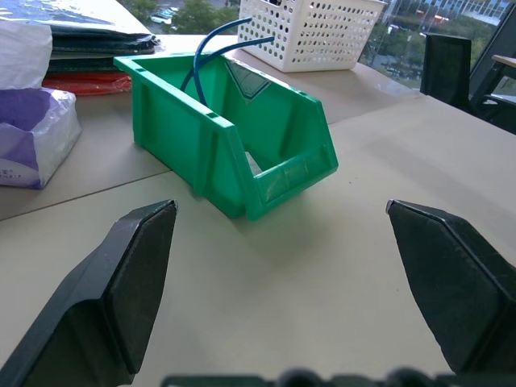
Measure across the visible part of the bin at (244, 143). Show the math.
Physical span ~ 18.0 cm
Endpoints: (132, 88), (319, 180)
Apparent span = sqrt((319 - 132)**2 + (180 - 88)**2) = 208 px
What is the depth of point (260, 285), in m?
0.217
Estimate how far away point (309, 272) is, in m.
0.234
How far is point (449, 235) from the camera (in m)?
0.075
